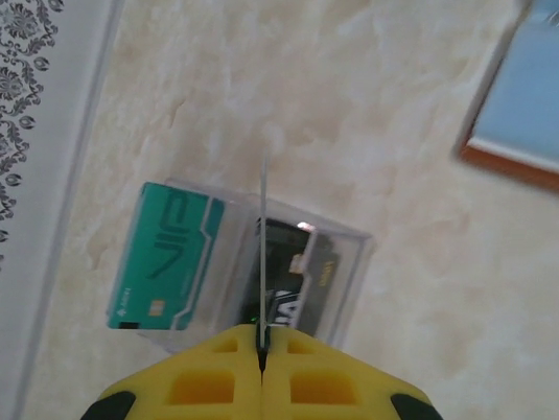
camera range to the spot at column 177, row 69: 34.8 cm
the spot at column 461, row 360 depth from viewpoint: 22.0 cm
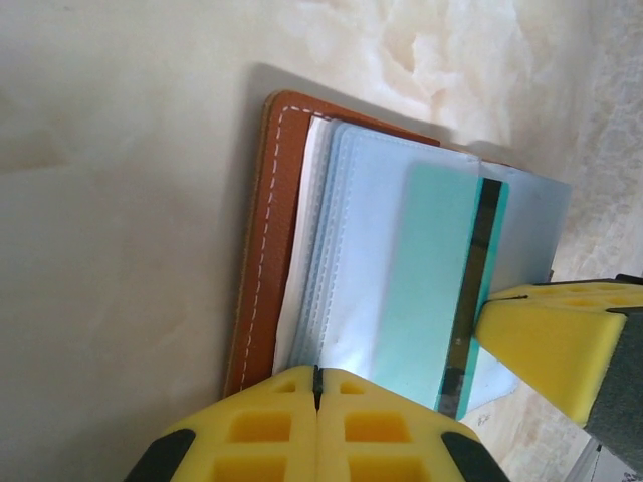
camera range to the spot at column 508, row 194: 13.2 cm
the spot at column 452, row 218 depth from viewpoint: 11.4 cm
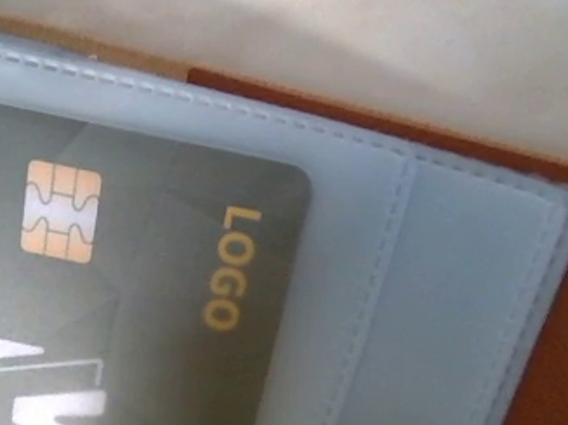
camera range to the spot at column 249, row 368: 8.7 cm
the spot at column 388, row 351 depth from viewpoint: 8.4 cm
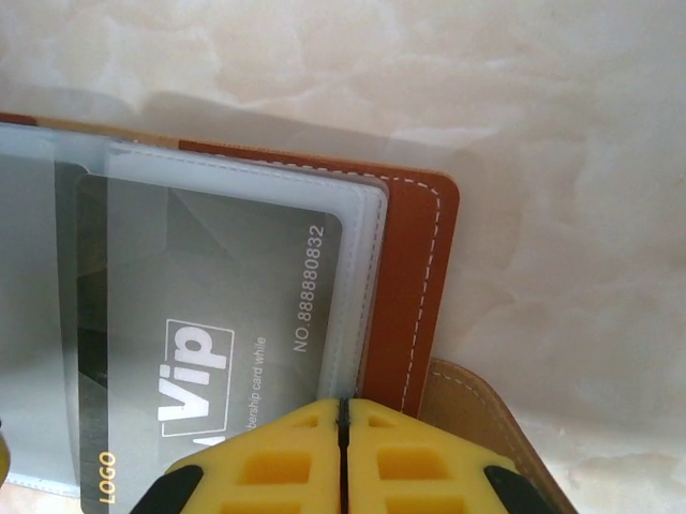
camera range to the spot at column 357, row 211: 8.1 cm
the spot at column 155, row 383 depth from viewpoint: 9.5 cm
